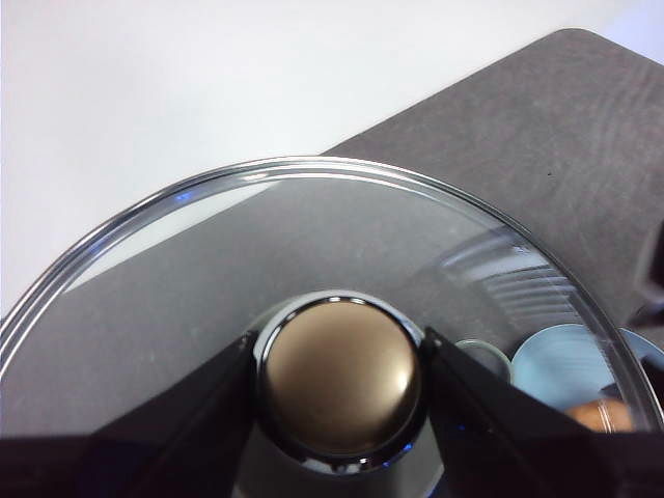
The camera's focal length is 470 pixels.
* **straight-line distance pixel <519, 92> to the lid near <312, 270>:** 549 mm
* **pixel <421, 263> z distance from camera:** 676 mm
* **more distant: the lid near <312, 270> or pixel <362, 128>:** Pixel <362, 128>
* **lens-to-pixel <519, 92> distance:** 911 mm
